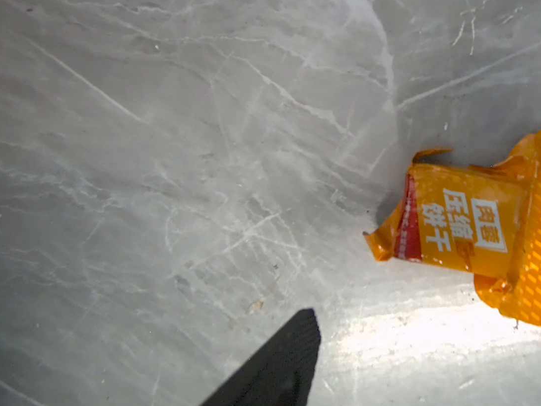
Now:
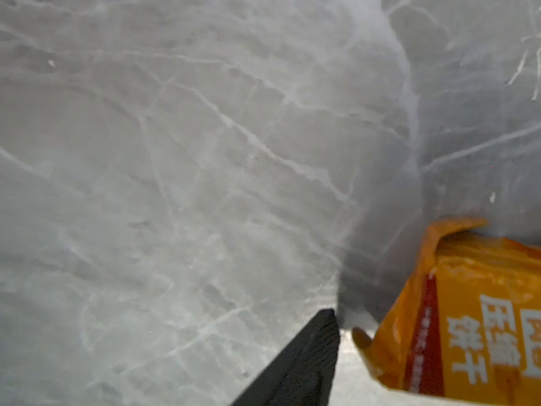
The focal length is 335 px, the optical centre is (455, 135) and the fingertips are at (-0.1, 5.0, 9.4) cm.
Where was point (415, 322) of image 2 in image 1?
[401, 210]
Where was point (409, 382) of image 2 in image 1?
[398, 250]
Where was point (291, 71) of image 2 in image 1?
[308, 44]
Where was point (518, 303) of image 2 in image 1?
[469, 195]
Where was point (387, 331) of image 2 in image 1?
[384, 227]
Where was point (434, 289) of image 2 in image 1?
[412, 185]
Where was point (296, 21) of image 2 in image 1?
[312, 10]
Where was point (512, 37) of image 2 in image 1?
[454, 12]
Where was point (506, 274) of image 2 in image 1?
[461, 175]
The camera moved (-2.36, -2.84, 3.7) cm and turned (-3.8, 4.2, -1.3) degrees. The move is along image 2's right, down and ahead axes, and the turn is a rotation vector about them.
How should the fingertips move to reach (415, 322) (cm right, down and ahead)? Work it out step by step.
In image 1: (401, 210)
Lens distortion: small
Corrected for the turn = (401, 210) rotated by (3.8, -4.2, 1.3) degrees = (375, 186)
Disparity in y = 186 - 322 = -136 px
Pixels from centre = 186 - 135 = 51 px
Depth = (focal length * move down - pixels from centre * move ahead) / disparity = (335 * (-2.84) - 51 * 3.7) / (-136) = (-951.4 - 188.7) / (-136) = -1140.1 / (-136) = 8.4 cm
Right of the camera: about -1.0 cm
Down from the camera: about 4.4 cm
From the fingertips = (right, down, depth) - fingertips = (-1.0, 4.4, 8.4) - (-0.1, 5.0, 9.4) = (-0.9, -0.6, -1.0) cm
Between the fingers? maybe
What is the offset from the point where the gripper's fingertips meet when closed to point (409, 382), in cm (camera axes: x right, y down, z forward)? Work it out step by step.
In image 1: (398, 250)
Lens distortion: small
Corrected for the turn = (398, 250) rotated by (3.8, -4.2, 1.3) degrees = (371, 226)
Disparity in y = 226 - 382 = -156 px
Pixels from centre = 226 - 135 = 91 px
Depth = (focal length * move down - pixels from centre * move ahead) / disparity = (335 * (-2.84) - 91 * 3.7) / (-156) = (-951.4 - 336.7) / (-156) = -1288.1 / (-156) = 8.3 cm
Right of the camera: about -1.1 cm
Down from the camera: about 5.7 cm
From the fingertips = (right, down, depth) - fingertips = (-1.1, 5.7, 8.3) - (-0.1, 5.0, 9.4) = (-1.0, 0.7, -1.1) cm
Between the fingers? yes
